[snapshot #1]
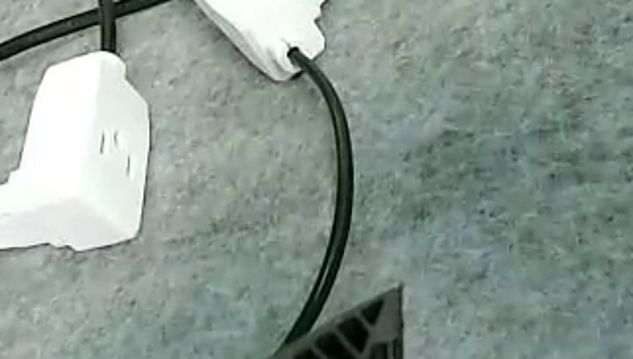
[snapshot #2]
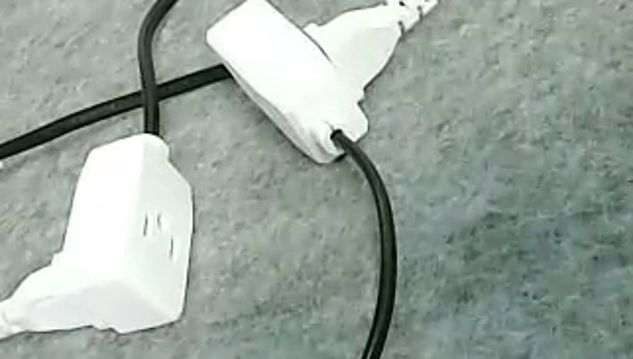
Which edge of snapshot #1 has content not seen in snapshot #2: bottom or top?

Bottom.

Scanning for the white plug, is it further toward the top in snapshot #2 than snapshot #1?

No.

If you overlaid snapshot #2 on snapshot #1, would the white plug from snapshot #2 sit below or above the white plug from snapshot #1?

Below.

